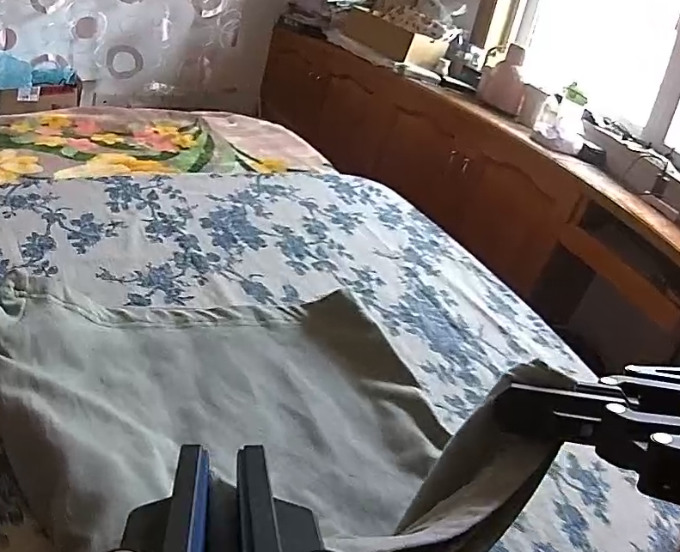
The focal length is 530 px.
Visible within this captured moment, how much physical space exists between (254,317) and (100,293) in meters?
0.094

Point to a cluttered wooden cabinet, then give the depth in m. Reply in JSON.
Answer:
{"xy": [478, 153], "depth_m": 1.503}

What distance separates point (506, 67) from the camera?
1633 mm

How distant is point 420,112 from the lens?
1634 millimetres

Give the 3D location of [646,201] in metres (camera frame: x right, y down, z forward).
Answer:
(0.923, -0.240, 1.381)

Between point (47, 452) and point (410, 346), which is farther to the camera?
point (410, 346)

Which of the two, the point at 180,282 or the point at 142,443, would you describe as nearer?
the point at 142,443

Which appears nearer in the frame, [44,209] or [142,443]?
[142,443]

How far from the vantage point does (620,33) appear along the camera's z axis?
1.527 metres

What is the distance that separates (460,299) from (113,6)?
1832mm

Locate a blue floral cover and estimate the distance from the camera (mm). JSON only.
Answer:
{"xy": [151, 221], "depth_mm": 372}

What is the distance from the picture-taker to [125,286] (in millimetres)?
300

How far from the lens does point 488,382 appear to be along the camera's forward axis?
13.22 inches

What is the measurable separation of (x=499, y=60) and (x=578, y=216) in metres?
0.732

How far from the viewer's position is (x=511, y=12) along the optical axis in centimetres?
178.1

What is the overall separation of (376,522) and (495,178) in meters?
1.392

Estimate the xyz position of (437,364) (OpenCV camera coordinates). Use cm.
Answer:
(6.3, 5.5, 33.4)

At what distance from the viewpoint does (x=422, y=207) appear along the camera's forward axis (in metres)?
1.687

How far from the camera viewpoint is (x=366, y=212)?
1.645 feet
